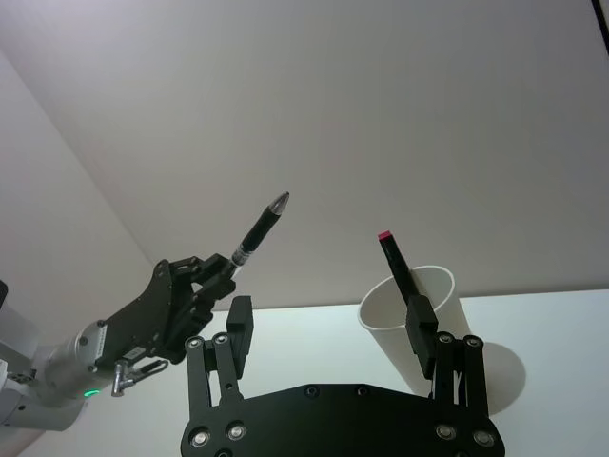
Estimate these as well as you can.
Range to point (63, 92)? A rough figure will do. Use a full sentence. The estimated depth of point (63, 92) from the camera is 78cm.
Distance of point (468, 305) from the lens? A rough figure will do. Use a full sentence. Point (468, 305) is at a depth of 45cm.
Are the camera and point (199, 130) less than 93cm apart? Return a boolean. True
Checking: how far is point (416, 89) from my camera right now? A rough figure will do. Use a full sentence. From the viewpoint of this photo, point (416, 89) is 37cm away.
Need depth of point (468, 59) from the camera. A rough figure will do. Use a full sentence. By my estimate, point (468, 59) is 33cm from the camera.
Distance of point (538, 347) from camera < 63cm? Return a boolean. True
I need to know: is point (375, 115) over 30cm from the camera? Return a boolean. True
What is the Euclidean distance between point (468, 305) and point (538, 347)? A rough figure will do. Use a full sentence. Going straight from point (468, 305) to point (538, 347) covers 11cm.
